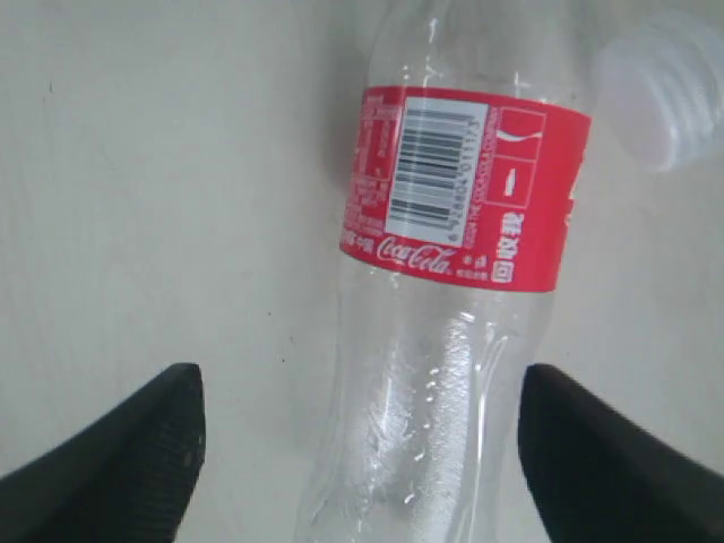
- What's the straight-line gap from fingertip to the white cap at <668, 85>?
A. 11.3 centimeters
B. 7.7 centimeters
- A
